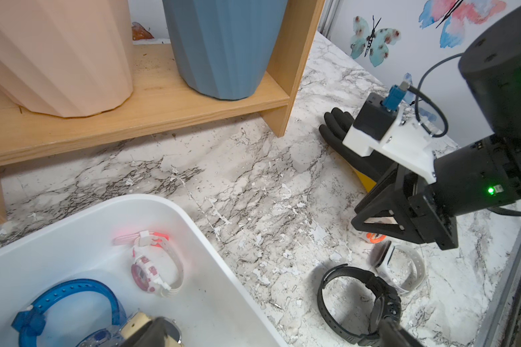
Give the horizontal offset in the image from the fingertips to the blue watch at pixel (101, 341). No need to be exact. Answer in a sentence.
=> That's 125 mm left.
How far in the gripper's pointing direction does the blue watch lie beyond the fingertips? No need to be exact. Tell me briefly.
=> Something like 43 mm.
